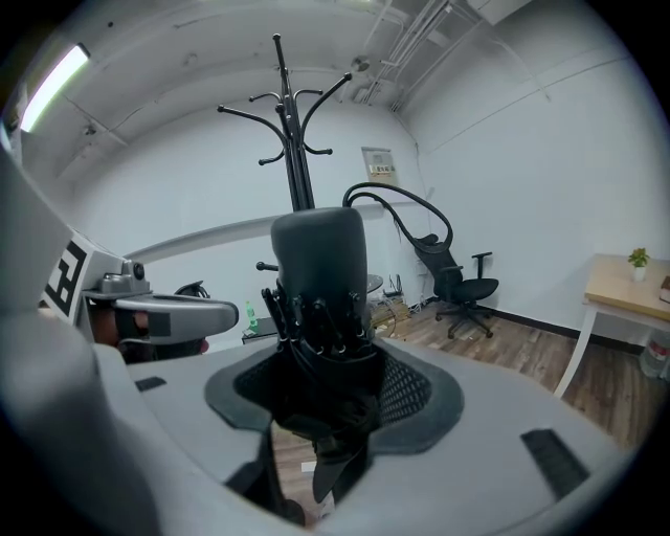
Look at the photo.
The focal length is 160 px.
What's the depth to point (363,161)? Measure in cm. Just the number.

171.3

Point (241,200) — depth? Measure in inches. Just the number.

55.1

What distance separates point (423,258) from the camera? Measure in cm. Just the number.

170.8

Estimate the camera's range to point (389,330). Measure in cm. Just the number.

157.0

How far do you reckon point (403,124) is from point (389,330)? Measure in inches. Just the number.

113.8

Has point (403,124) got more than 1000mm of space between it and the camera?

Yes.

